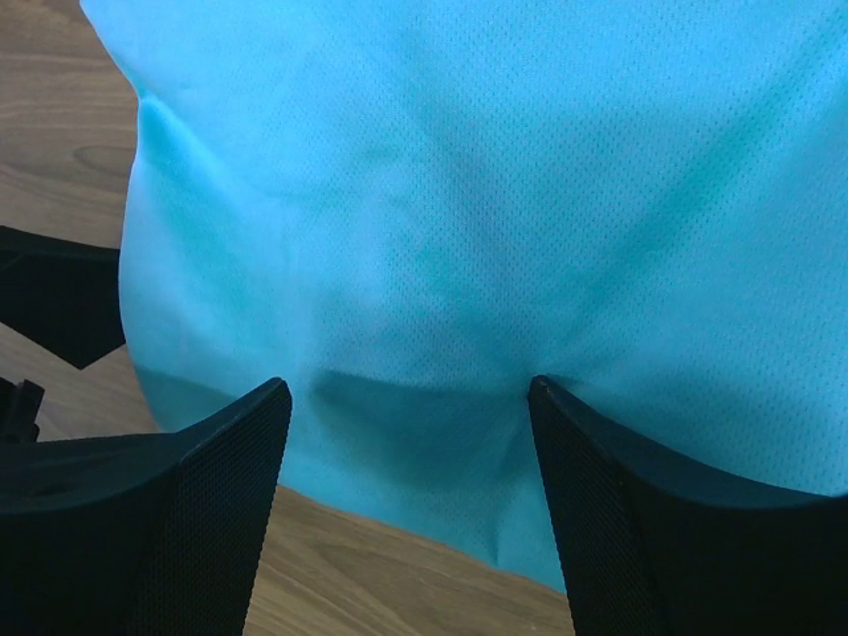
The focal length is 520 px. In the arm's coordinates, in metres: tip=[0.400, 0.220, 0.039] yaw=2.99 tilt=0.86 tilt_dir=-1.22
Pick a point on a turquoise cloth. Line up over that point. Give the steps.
Turquoise cloth: at (404, 208)
Going straight down, the gripper lands at: (413, 386)
Gap right in the image ≈ 0.000 m
Gap up in the image ≈ 0.051 m
Image right, in the arm's axes = (cos(yaw), sin(yaw)) = (cos(2.99), sin(2.99)) = (-0.989, 0.151)
Image up, in the arm's axes = (-sin(yaw), cos(yaw)) = (-0.151, -0.989)
Move = gap right * image right + gap up * image up = 0.000 * (-0.989, 0.151) + 0.051 * (-0.151, -0.989) = (-0.008, -0.050) m
Target = tip + move = (0.400, 0.220) + (-0.008, -0.050) = (0.392, 0.170) m
Length of the move = sqrt((-0.008)^2 + (-0.050)^2) = 0.051 m
Lined up to begin with (within 0.02 m)? 0.051 >= 0.02, so no
